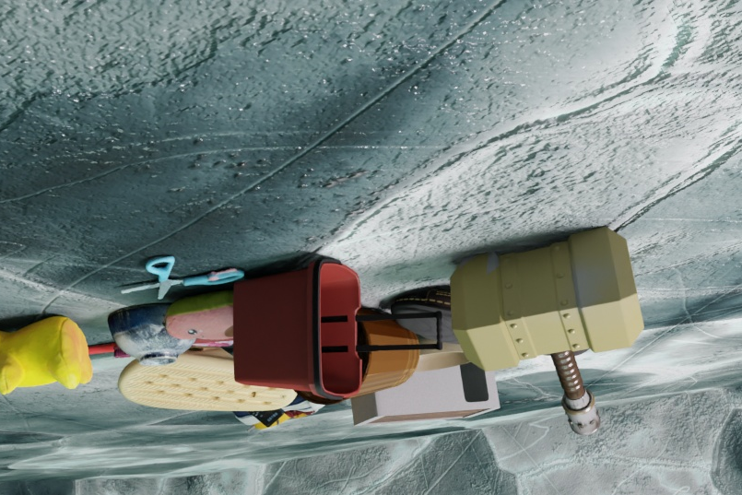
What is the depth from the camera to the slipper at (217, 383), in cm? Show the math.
Edge pixels: (120, 392), (296, 392)
True size across the view ≈ 25.6 cm
Size in the image = 296 - 120 = 176 px
Focal length ≈ 850 px
Depth = focal length × true size / size in the image = 850 × 25.6 / 176 = 123.6 cm
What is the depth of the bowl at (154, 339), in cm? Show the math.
Edge pixels: (112, 339), (193, 339)
True size across the view ≈ 9.9 cm
Size in the image = 193 - 112 = 81 px
Depth = focal length × true size / size in the image = 850 × 9.9 / 81 = 103.9 cm
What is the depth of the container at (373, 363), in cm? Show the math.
Edge pixels: (379, 311), (309, 401)
True size across the view ≈ 15.0 cm
Size in the image = √((379 - 309)² + (401 - 311)²) = 114 px
Depth = focal length × true size / size in the image = 850 × 15.0 / 114 = 111.8 cm
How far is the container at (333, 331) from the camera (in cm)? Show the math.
Edge pixels: (232, 335), (439, 336)
True size across the view ≈ 22.3 cm
Size in the image = √((439 - 232)² + (336 - 335)²) = 207 px
Depth = focal length × true size / size in the image = 850 × 22.3 / 207 = 91.6 cm
